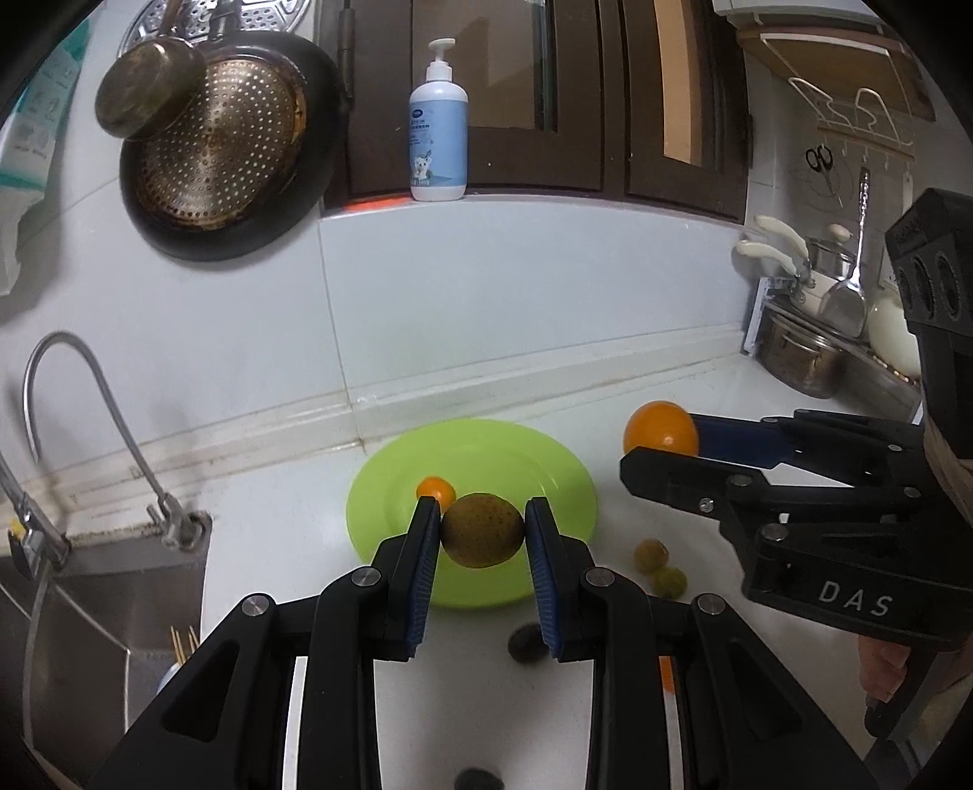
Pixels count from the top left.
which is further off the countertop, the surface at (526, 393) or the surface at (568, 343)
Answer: It's the surface at (568, 343).
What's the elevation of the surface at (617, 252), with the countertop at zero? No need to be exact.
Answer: Its height is 187 millimeters.
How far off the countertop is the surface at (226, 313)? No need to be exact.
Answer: Its height is 178 millimeters.
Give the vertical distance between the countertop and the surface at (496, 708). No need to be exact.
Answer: Its height is 0 millimeters.
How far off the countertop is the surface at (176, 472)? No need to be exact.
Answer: Its height is 19 millimeters.
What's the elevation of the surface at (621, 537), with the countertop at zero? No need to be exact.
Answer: Its height is 0 millimeters.
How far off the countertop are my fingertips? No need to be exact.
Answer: The drop is 157 millimeters.
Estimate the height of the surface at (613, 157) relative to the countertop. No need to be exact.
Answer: It's 321 millimeters up.
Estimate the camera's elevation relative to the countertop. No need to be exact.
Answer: The camera is at 259 millimeters.
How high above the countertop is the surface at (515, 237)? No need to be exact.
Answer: Its height is 207 millimeters.
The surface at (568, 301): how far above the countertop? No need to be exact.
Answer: It's 124 millimeters up.
